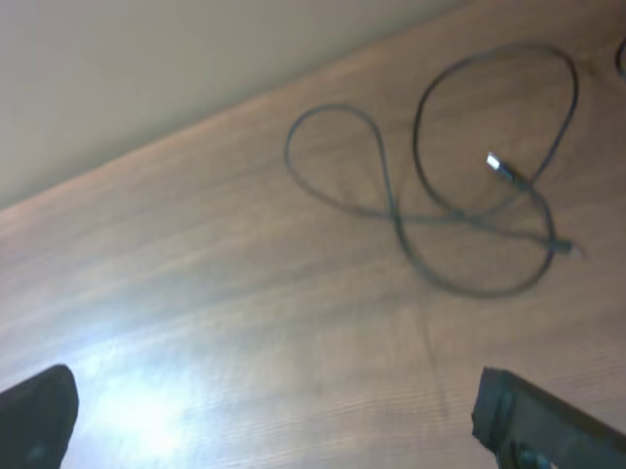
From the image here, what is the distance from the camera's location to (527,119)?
1.303 ft

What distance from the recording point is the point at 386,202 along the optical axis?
0.41 meters

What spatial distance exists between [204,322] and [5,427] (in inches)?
13.91

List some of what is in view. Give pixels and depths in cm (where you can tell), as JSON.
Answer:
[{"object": "thin dark cable", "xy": [442, 196]}, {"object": "pale wall", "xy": [65, 78], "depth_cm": 42.3}]

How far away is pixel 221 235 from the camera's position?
44.2cm

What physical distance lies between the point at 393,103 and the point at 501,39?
0.400 ft

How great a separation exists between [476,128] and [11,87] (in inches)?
18.50

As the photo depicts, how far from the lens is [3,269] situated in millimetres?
513

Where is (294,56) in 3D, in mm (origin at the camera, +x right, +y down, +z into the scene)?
(-22, -200, 473)

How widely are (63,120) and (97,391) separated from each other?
1.008ft

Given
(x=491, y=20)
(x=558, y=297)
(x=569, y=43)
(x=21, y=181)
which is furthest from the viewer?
(x=21, y=181)

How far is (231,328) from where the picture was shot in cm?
40.1

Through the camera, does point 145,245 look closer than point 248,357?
No

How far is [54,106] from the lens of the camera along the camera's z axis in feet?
1.48

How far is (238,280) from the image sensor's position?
41.7cm

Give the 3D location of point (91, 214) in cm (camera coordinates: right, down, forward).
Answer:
(-27.4, -2.5, 50.3)

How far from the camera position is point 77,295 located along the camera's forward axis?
46.6 centimetres

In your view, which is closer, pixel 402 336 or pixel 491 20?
pixel 402 336
